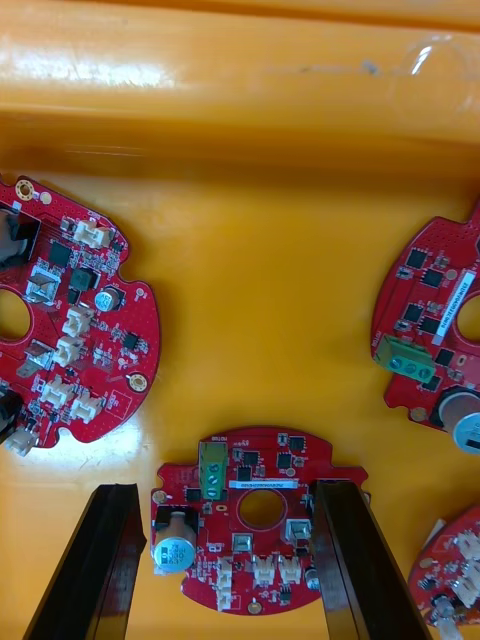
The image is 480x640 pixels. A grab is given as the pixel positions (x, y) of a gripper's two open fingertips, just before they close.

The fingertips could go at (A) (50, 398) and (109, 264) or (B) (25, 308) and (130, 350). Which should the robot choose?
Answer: B

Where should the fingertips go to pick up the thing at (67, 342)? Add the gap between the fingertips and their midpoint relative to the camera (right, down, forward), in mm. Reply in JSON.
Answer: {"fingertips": [[35, 316], [117, 352]], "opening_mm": 29, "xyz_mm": [-50, 8, 126]}

